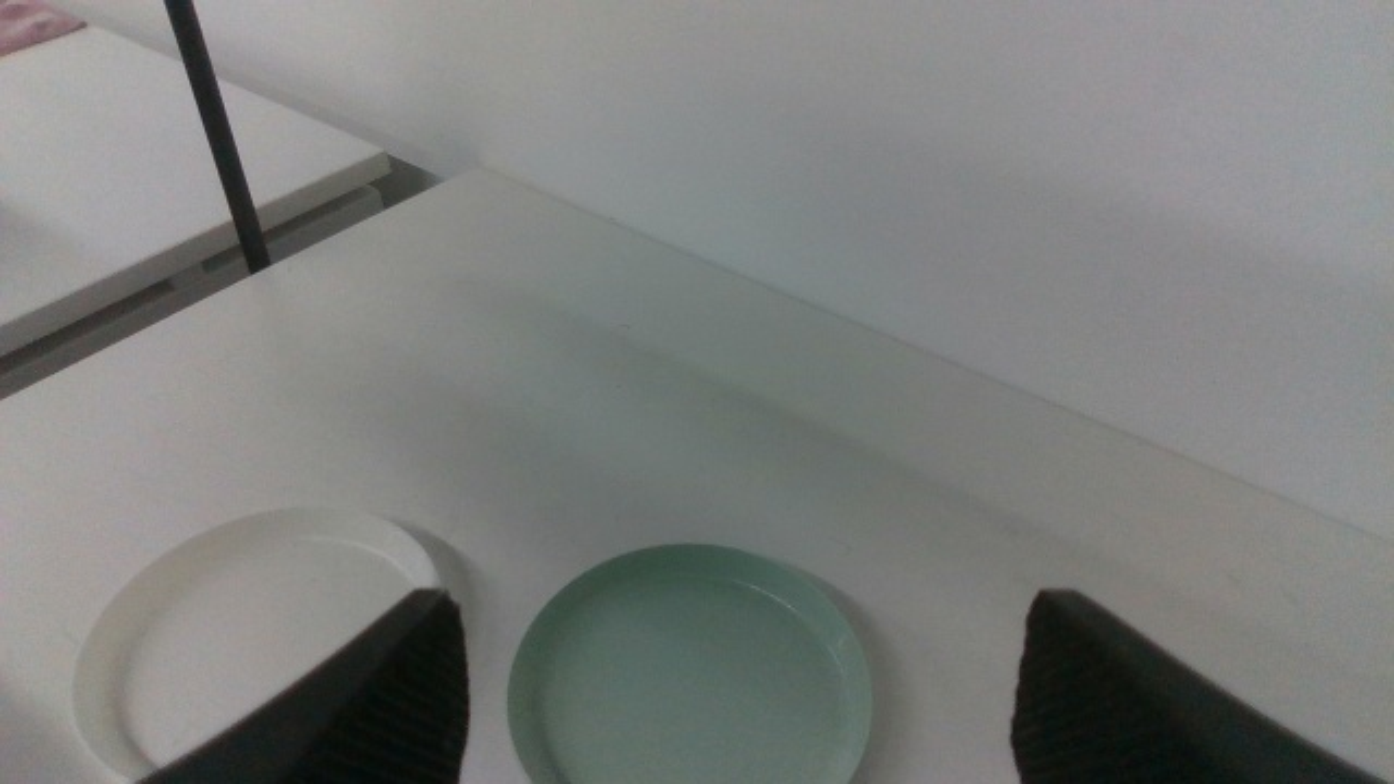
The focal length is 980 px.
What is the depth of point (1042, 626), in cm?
11.0
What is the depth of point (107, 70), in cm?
114.6
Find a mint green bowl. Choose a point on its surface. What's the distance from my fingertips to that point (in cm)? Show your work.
Where the fingertips would meet: pixel (752, 652), depth ≈ 11.9 cm
Mint green bowl: pixel (689, 682), depth ≈ 52.4 cm
Ahead = object depth - fingertip depth = 52.4 - 11.9 = 40.5 cm
Right of the fingertips ≈ -1.1 cm
Down from the fingertips ≈ 12.4 cm
Total distance = sqrt(ahead^2 + right^2 + down^2) = sqrt(40.5^2 + (-1.1)^2 + 12.4^2) = 42.4 cm
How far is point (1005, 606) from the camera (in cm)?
57.6
